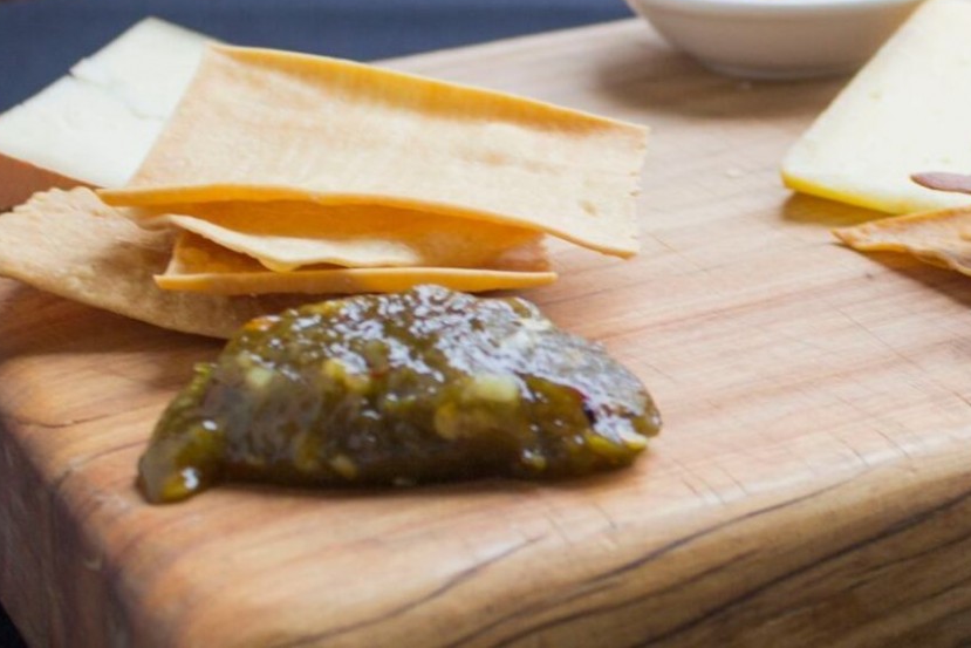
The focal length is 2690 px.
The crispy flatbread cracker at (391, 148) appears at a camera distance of 52.7cm.
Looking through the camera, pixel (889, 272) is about 52.5cm away.
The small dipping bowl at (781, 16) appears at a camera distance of 62.5cm.
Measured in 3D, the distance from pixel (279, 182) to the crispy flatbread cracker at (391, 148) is 3.2cm.
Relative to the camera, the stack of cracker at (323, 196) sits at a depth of 49.8cm.
